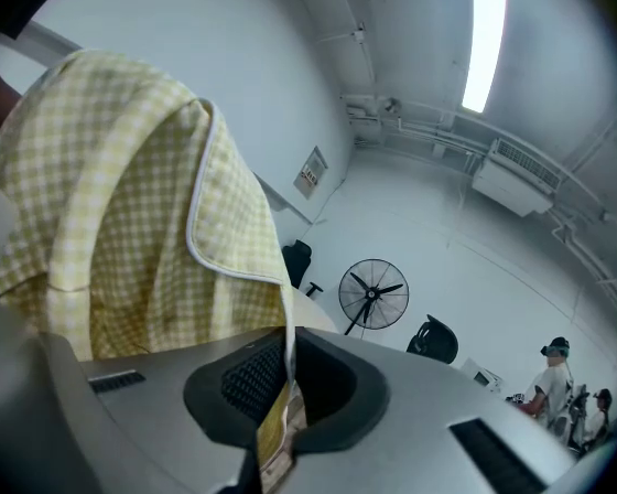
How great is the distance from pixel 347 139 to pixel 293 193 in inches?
51.09

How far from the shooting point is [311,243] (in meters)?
2.545

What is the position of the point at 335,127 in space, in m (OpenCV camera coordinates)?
(0.373, -1.552, 1.899)

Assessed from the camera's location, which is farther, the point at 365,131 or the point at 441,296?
the point at 365,131

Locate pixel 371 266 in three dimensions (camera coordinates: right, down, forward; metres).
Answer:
(0.737, 0.223, 1.887)

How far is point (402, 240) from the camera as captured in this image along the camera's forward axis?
207.9 centimetres

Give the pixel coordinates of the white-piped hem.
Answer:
[288, 358]

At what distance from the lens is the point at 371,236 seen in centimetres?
224.4

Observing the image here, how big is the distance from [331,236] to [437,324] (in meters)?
1.883

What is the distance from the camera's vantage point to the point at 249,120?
1.070 metres

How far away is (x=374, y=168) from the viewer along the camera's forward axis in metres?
2.401

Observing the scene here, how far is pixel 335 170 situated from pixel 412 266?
5.613 feet

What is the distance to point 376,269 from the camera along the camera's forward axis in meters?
1.858

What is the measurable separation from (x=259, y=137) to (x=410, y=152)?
2.240m

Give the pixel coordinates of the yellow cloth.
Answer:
(132, 208)

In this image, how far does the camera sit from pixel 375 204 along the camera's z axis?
2306mm

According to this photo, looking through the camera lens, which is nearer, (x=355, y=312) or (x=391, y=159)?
(x=355, y=312)

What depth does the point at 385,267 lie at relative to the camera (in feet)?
5.963

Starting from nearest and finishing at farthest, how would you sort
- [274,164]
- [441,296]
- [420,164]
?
[274,164], [441,296], [420,164]
